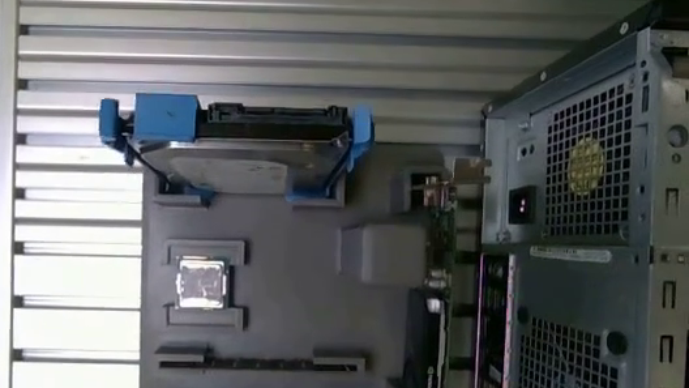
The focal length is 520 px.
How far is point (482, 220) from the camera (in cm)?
37.6
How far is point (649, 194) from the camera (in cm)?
20.7
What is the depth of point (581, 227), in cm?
27.6
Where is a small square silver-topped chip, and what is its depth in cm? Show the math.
Location: (202, 277)
Edges: (176, 283), (226, 283)
Apparent size = 226 - 176 = 50 px
Physical size ~ 3.4 cm
Depth = focal length * physical size / apparent size = 520 * 3.4 / 50 = 35.4 cm
